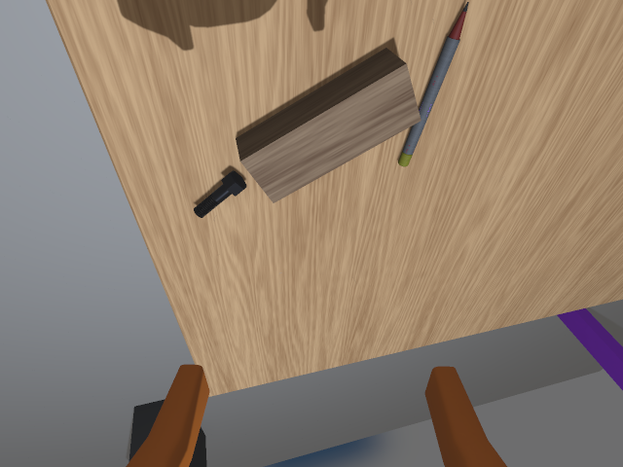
Depth-wise, point (305,293) exceeds the block near (330,125) by 20.1 cm.
Seen from the camera, the pen near (433,88) lies at a depth of 30.1 cm.
Depth comparison of point (67,412) and point (602,88): the farther is point (67,412).
The bolt near (221,193) lies at roughly 31.3 cm from the camera.
Seen from the camera, point (228,246) lies at a depth of 37.9 cm.
Looking through the camera, point (479,244) is about 49.7 cm away.
Along the camera's viewing axis, point (115,352) is 186.3 cm out.
Point (497,57) has a depth from the camera of 30.7 cm.
